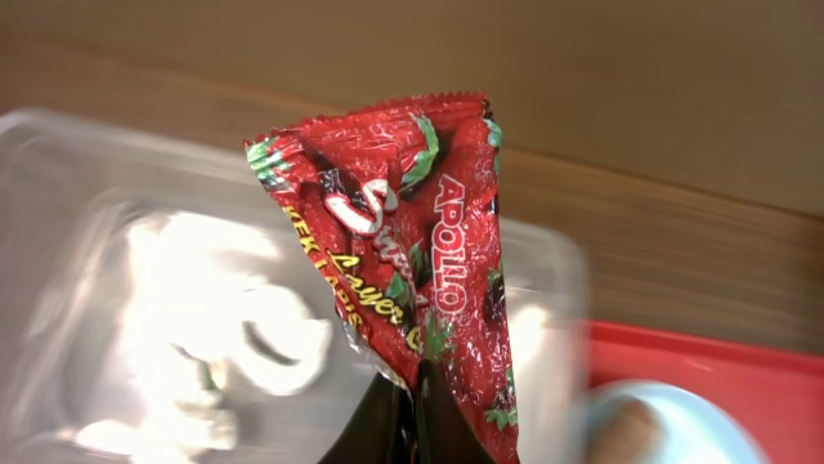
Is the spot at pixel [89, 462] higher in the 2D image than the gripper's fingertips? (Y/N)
N.
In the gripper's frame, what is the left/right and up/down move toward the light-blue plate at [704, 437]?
Move the gripper 21.6 centimetres right and 19.8 centimetres down.
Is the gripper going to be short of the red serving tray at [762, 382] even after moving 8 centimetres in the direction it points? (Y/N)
Y
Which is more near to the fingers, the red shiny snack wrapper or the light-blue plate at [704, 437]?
The red shiny snack wrapper, it's closer.
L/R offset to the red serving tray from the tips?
Should be 28.1 centimetres right.
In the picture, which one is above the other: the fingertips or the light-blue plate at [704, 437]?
The fingertips appear above the light-blue plate at [704, 437] in the picture.
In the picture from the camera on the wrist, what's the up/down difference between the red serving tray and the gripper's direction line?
Should be 18.1 centimetres down.
